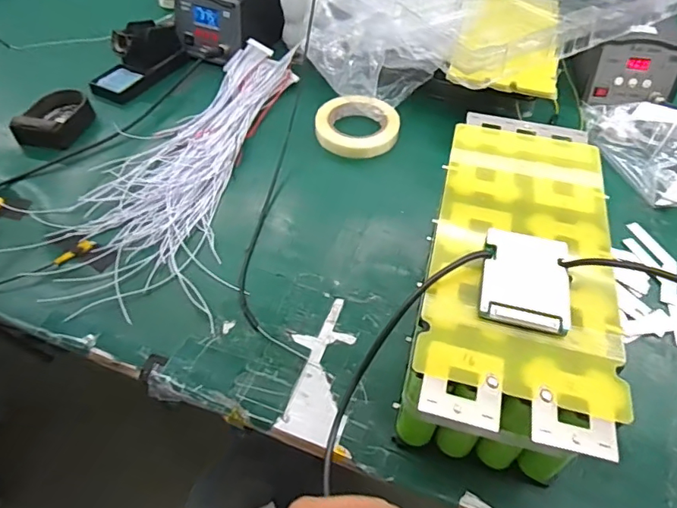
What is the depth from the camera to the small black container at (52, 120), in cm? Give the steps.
Edges: (20, 145), (87, 97)
True size across the view: about 12.0 cm
Size in the image = sqrt((87 - 20)^2 + (145 - 97)^2) = 82 px
Focal length: about 500 px
Depth = focal length * true size / size in the image = 500 * 12.0 / 82 = 73.2 cm
